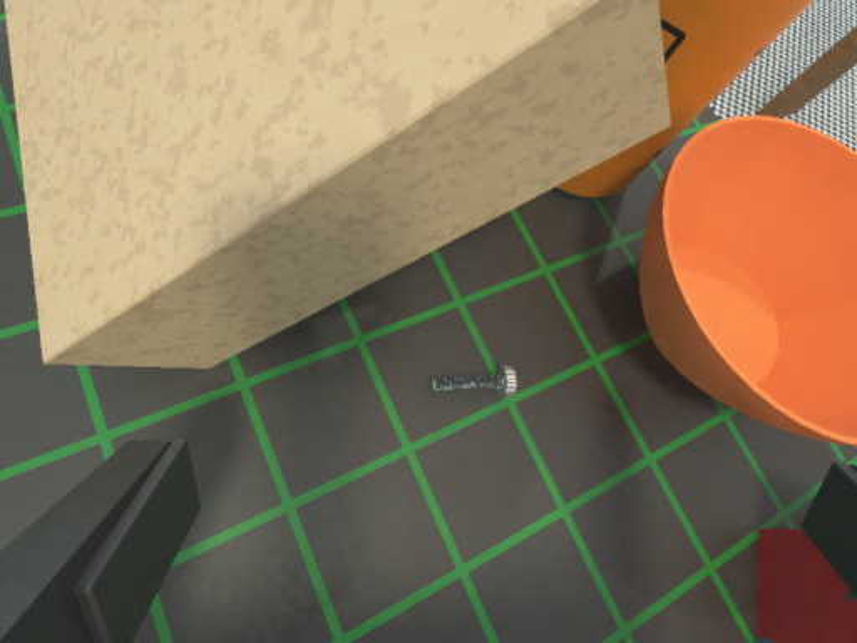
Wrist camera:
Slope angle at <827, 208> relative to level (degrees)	65
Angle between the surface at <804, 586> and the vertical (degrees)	0
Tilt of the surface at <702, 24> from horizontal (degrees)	90
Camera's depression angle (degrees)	66
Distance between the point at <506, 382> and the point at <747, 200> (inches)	4.4
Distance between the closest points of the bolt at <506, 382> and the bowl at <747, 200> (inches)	1.7
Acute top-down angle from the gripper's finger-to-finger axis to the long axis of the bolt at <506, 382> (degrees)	7
